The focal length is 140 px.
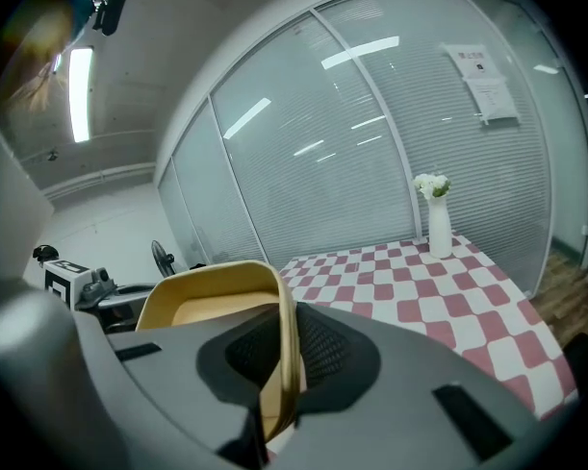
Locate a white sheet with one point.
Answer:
(482, 73)

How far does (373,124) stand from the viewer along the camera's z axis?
55.8cm

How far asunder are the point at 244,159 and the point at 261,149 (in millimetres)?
169

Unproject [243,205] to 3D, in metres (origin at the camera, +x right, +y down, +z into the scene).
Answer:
(-0.408, -0.242, 1.133)

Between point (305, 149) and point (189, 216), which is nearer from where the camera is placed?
point (305, 149)

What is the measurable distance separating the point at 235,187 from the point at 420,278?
128.0 cm

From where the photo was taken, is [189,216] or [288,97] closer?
[288,97]

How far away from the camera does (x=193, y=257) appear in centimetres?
204.9

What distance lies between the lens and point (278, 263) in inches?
46.81

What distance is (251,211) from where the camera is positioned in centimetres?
112.6

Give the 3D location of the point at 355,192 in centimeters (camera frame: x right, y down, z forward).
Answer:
(33.3, -22.9, 73.0)

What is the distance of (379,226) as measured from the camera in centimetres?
72.7

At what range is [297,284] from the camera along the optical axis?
0.676 m

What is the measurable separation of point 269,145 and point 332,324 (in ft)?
3.373

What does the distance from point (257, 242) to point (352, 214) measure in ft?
2.596

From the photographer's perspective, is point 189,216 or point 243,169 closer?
point 243,169

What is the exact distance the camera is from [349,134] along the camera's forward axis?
2.069 feet

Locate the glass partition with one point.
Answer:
[371,163]

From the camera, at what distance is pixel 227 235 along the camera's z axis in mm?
1388
